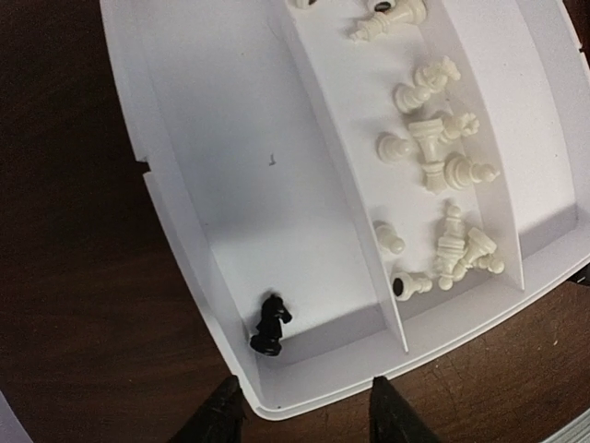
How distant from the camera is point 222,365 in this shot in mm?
176

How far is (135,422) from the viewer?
0.586 feet

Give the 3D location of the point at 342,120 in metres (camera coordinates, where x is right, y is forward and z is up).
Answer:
(0.021, 0.156, 0.058)

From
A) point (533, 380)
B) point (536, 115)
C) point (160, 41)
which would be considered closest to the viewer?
point (160, 41)

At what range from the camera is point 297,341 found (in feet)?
0.565

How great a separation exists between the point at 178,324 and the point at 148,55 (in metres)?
0.157

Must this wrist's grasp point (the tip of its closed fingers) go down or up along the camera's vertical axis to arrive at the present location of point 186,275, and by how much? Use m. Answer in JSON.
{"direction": "up", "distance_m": 0.034}

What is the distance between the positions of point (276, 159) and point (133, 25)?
4.57 inches

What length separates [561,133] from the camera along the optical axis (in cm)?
16.7

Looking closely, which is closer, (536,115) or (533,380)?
(536,115)

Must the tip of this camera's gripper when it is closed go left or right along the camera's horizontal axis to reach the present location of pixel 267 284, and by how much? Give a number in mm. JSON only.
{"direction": "left", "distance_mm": 20}

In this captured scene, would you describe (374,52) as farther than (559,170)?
No

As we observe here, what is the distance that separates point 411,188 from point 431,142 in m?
0.028

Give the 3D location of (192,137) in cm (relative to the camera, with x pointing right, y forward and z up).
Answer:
(-5.8, 15.0, 4.8)

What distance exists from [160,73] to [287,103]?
73 mm

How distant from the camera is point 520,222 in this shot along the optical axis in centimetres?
17.5

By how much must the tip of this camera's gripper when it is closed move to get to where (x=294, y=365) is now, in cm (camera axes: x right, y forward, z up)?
(-0.6, 8.0, -2.7)

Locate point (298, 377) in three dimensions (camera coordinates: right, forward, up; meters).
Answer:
(-0.003, 0.162, -0.082)

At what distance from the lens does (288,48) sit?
146 millimetres

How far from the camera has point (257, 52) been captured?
0.478ft

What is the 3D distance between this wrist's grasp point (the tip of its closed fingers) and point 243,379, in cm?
5.5

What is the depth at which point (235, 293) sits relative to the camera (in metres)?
0.166

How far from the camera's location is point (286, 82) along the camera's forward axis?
14.9cm

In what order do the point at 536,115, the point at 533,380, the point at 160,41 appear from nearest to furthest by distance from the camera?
1. the point at 160,41
2. the point at 536,115
3. the point at 533,380

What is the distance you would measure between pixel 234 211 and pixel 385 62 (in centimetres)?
11.8

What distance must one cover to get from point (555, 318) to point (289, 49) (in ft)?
0.932
